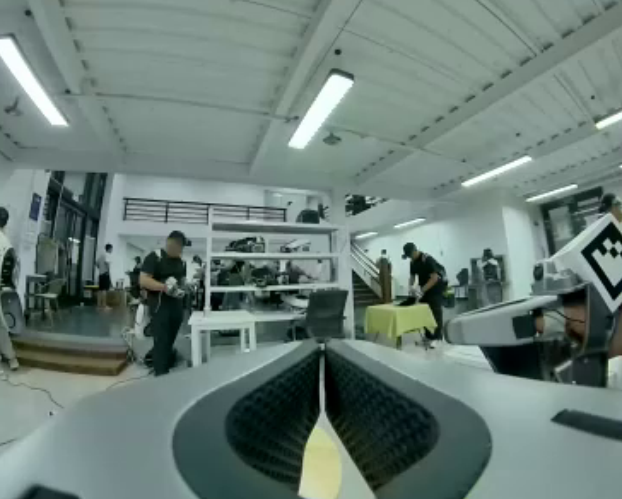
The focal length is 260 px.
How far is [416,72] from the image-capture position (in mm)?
2048

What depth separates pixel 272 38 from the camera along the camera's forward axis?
5.436 ft

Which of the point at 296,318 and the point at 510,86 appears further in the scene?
the point at 296,318

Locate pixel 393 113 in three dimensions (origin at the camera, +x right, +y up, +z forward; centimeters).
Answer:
(100.7, 163.4, 276.4)

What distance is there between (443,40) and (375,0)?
747mm

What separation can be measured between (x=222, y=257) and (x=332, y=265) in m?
1.963

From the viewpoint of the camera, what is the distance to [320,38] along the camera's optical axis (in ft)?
4.984

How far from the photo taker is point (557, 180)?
431.2 centimetres

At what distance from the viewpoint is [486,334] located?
18.8cm

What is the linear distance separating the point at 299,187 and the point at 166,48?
10.050 ft

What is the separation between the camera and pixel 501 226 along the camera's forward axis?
4741 millimetres

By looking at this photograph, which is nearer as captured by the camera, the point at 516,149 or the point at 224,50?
the point at 224,50

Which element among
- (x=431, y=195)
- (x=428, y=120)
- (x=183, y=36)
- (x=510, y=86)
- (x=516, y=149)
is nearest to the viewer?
(x=183, y=36)

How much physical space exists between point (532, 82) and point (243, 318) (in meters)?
3.723

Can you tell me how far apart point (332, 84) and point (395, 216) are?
431.8 centimetres

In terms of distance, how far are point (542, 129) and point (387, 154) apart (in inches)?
99.15

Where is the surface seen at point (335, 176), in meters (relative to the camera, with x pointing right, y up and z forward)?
(0.463, 1.357, 4.662)

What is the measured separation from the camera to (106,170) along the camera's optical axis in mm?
3118

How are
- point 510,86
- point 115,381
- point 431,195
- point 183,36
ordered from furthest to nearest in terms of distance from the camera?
point 431,195 → point 115,381 → point 510,86 → point 183,36

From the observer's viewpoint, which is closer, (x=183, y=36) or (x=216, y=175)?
(x=183, y=36)

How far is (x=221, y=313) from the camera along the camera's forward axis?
2.708 meters

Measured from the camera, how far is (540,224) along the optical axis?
507.9 centimetres

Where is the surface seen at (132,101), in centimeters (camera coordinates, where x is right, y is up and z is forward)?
(-194.0, 152.7, 217.6)
